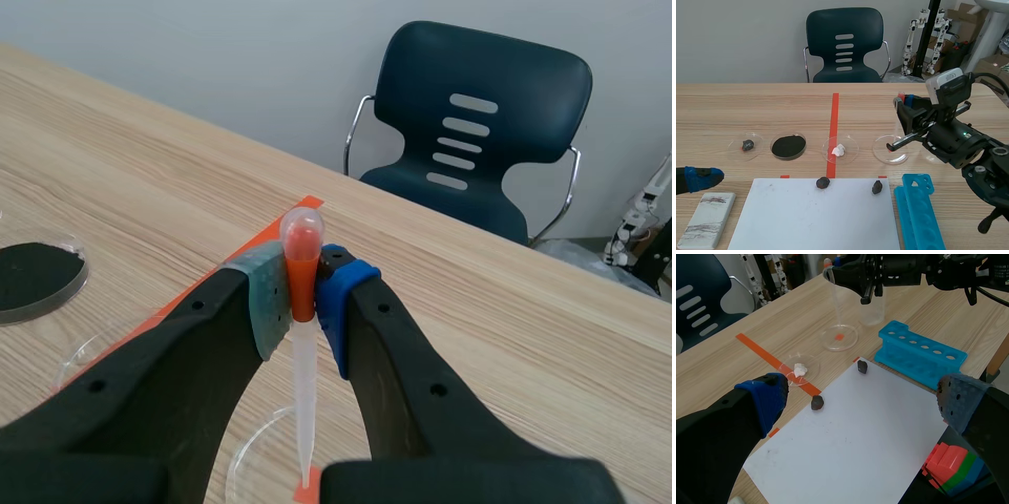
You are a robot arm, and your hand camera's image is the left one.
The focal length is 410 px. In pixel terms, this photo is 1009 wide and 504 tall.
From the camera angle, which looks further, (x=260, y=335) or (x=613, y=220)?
(x=613, y=220)

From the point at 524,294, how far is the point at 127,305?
322 mm

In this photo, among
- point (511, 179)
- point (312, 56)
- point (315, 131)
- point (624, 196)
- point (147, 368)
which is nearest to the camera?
point (147, 368)

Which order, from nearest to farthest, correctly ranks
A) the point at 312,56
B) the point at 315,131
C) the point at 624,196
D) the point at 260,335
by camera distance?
the point at 260,335
the point at 312,56
the point at 315,131
the point at 624,196

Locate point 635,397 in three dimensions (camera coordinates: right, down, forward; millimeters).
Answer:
(212, 107, 294)

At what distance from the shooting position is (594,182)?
141.3 cm

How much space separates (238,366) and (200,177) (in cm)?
37.5

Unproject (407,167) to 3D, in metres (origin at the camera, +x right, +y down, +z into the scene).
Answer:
(0.173, -0.219, 1.091)

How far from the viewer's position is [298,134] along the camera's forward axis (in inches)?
43.84

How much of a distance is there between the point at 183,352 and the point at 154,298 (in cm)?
25.6

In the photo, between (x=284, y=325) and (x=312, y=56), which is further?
(x=312, y=56)

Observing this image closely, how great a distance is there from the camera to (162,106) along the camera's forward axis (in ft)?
1.794

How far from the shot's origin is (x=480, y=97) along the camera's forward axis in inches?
35.97

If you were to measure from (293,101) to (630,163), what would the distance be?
3.795 feet

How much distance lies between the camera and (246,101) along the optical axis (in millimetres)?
1030

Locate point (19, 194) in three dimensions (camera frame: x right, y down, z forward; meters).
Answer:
(-0.295, -0.051, 0.370)

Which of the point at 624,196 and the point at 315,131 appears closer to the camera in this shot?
the point at 315,131

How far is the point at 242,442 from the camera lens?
0.232 metres

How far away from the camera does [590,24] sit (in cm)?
102.5

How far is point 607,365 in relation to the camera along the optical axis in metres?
0.313

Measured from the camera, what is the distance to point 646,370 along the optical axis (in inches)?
12.38

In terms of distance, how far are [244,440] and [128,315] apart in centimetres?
12.6

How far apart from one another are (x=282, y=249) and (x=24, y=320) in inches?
10.27
